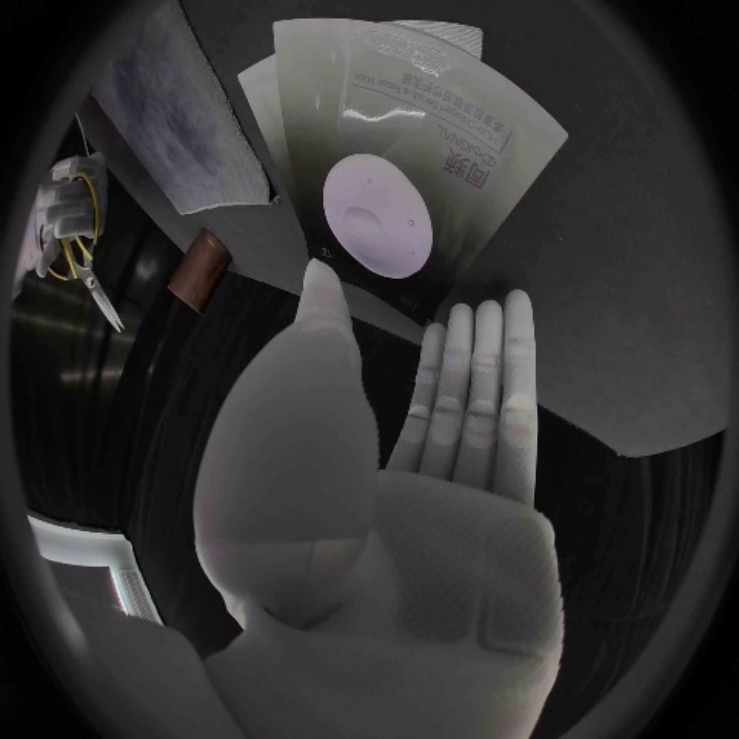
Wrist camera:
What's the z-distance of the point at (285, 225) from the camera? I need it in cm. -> roughly 18.3 cm
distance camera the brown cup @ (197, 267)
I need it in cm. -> roughly 27.3 cm
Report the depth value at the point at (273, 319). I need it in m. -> roughly 0.788 m
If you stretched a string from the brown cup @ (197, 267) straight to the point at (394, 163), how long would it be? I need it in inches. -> roughly 14.7 in
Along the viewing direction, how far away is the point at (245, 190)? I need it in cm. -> roughly 15.1 cm
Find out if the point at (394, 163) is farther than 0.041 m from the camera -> yes
